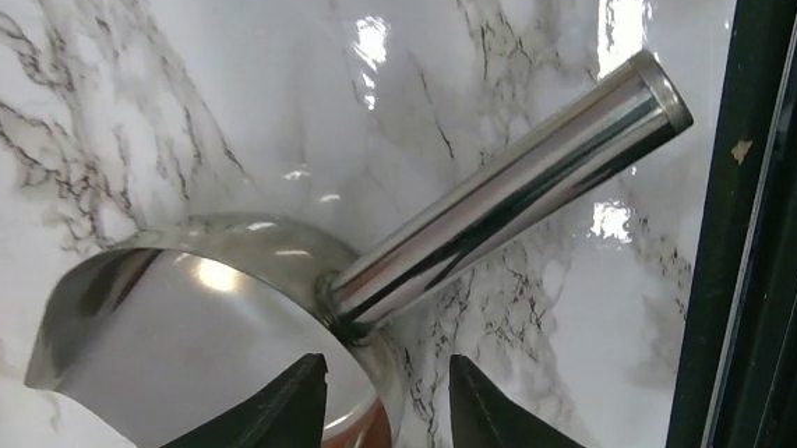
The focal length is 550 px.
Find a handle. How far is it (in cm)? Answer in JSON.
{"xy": [632, 113], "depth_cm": 10.5}
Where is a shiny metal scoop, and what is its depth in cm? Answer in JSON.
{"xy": [176, 323], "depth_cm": 20.6}
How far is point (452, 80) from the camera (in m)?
0.15
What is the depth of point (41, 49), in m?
0.16
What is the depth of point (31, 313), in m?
0.21
